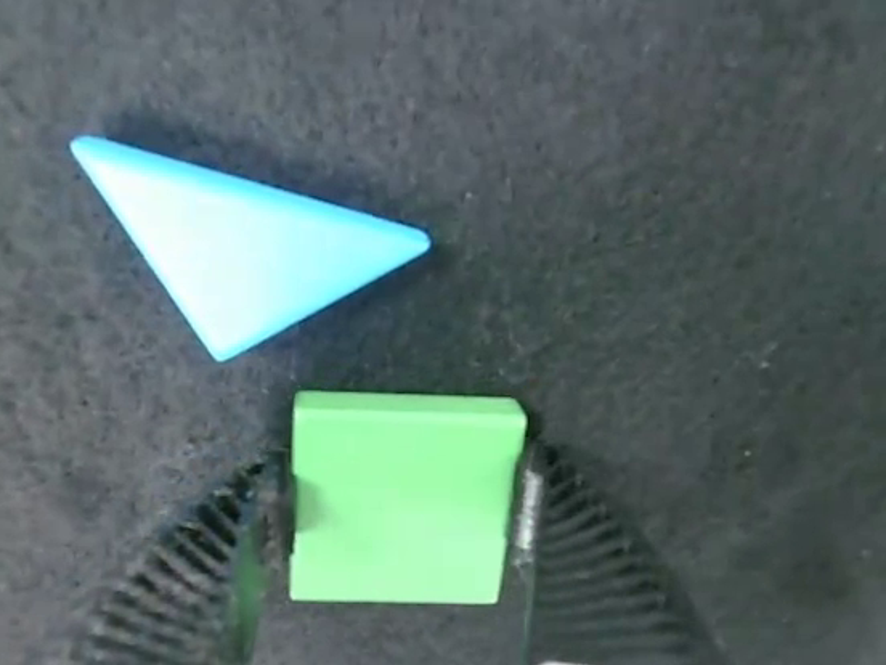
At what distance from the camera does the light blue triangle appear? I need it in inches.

3.8 inches

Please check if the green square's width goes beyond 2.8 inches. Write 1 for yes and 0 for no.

0

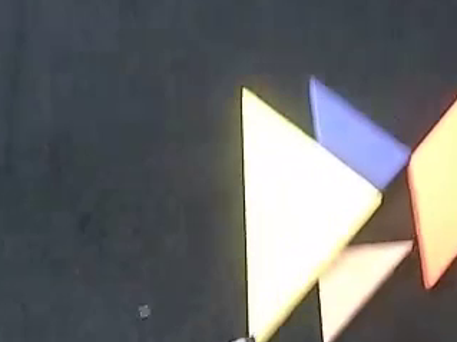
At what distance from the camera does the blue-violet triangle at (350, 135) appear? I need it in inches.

9.5 inches

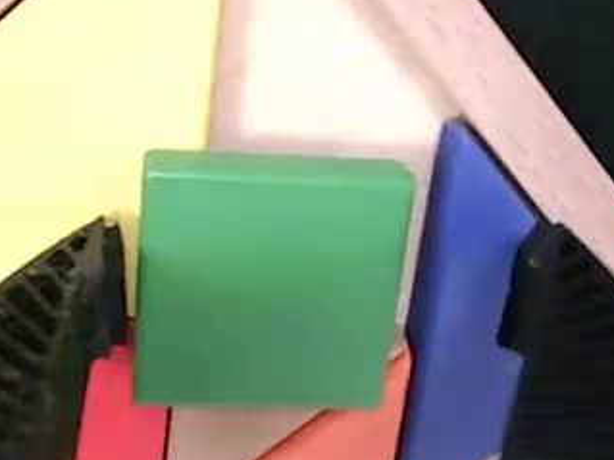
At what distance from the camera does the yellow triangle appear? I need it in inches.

4.9 inches

